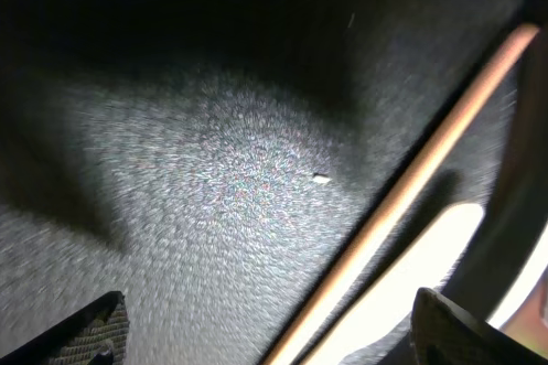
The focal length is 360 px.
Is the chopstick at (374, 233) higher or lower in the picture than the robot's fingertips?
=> higher
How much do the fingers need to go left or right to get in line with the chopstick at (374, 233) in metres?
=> 0.035 m right
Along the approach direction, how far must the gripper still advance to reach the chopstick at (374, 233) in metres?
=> 0.028 m
